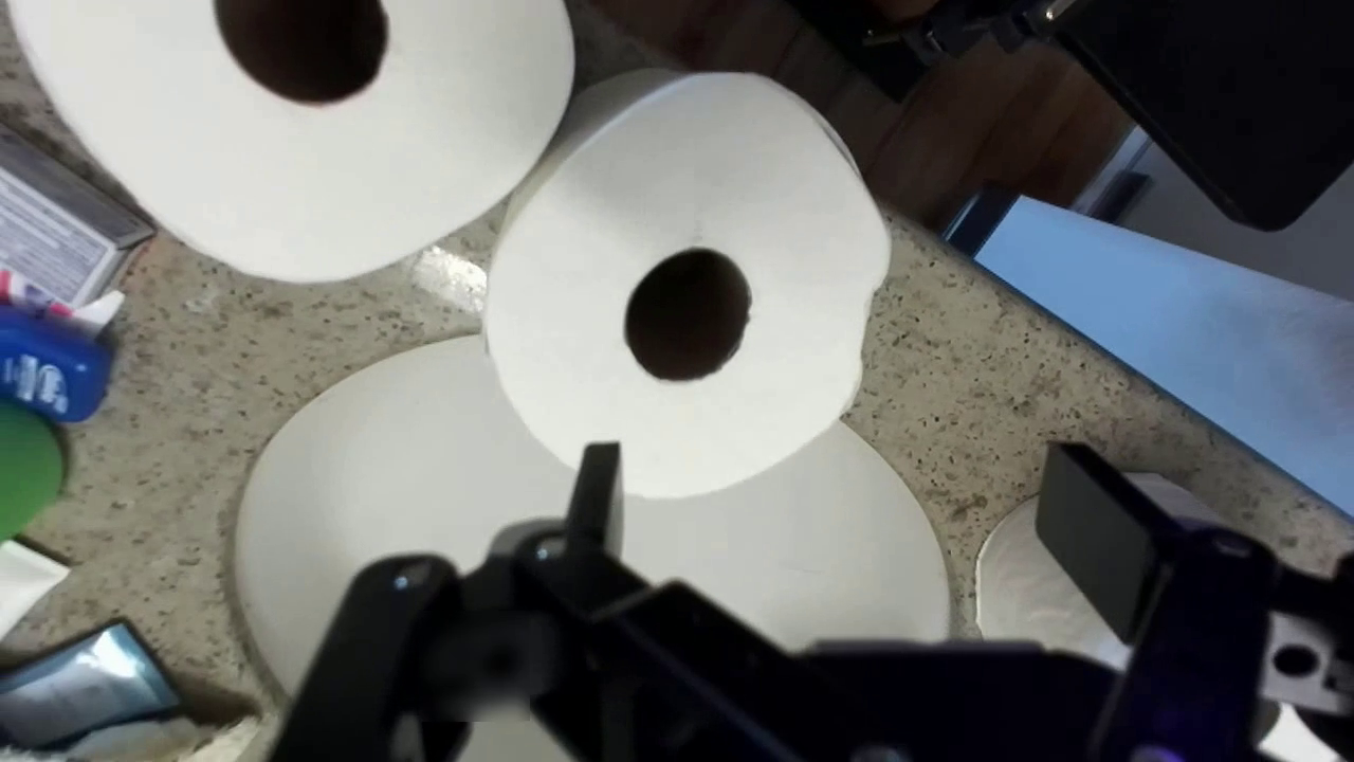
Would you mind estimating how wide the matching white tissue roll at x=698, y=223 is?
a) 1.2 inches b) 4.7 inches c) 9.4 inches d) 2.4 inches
b
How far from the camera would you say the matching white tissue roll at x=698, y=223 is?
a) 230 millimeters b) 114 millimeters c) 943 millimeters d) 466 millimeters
a
